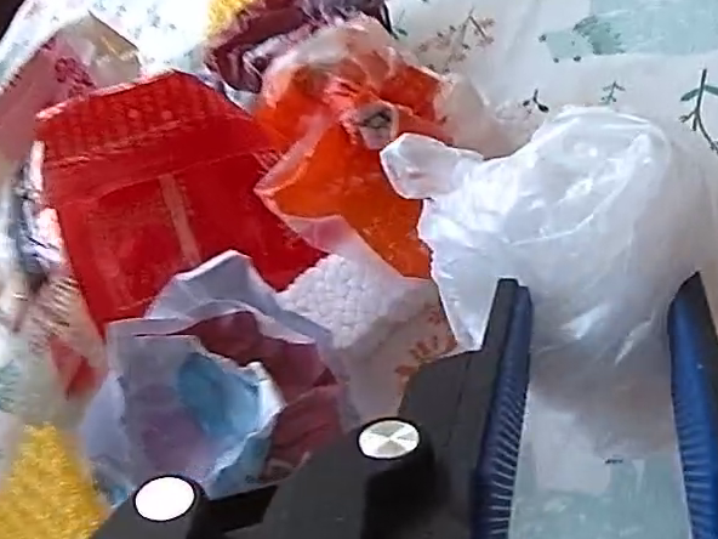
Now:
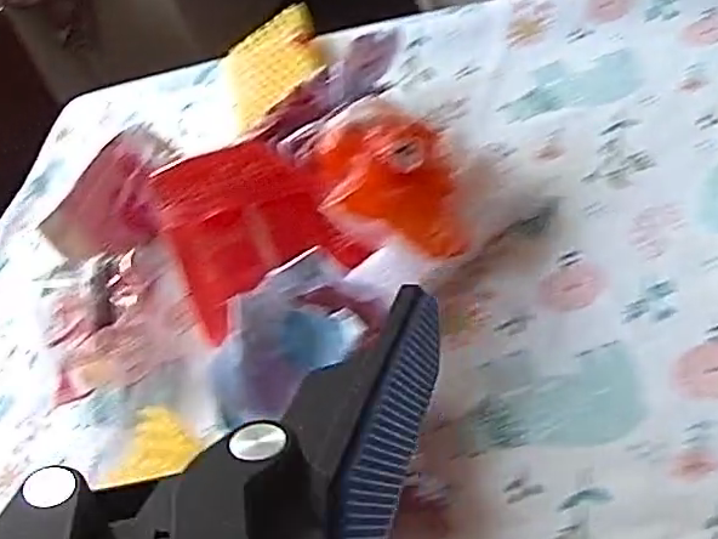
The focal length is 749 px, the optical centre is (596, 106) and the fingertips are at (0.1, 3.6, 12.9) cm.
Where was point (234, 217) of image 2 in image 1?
[145, 191]
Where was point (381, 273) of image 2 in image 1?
[333, 291]
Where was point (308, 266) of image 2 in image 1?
[228, 276]
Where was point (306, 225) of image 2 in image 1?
[241, 208]
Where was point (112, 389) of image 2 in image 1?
[17, 367]
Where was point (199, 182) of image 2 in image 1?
[103, 135]
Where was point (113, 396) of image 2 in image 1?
[16, 378]
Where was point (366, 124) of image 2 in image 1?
[326, 72]
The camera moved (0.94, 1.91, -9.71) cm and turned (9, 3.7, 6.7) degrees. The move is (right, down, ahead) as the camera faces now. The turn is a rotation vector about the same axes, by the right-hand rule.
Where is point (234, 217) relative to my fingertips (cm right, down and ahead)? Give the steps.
Match in image 1: (145, 191)
Lens distortion: too large to triangulate
Depth ≈ 25.9 cm
Right of the camera ≈ -13.8 cm
Down from the camera ≈ 4.2 cm
Offset = (right, down, depth) - fingertips = (-13.8, 4.2, 25.9) - (0.1, 3.6, 12.9) = (-13.9, 0.6, 13.0) cm
Would closing now pinch that exact spot? no
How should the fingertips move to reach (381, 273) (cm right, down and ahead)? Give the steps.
Match in image 1: (333, 291)
Lens distortion: significant, but it mostly cancels in the depth
Corrected for the turn = (333, 291) rotated by (-9, -3.7, -6.7) degrees = (293, 464)
Disparity in y = 464 - 273 = 191 px
Pixels from centre = 464 - 106 = 358 px
Depth = (focal length · move down - pixels from centre · move ahead) / disparity = (749 · 1.91 - 358 · (-9.71)) / 191 = (1430.59 - (-3476.18)) / 191 = 4906.77 / 191 = 25.7 cm
Right of the camera ≈ -7.8 cm
Down from the camera ≈ 6.0 cm
Offset = (right, down, depth) - fingertips = (-7.8, 6.0, 25.7) - (0.1, 3.6, 12.9) = (-7.9, 2.4, 12.8) cm
Would closing now pinch that exact spot? no
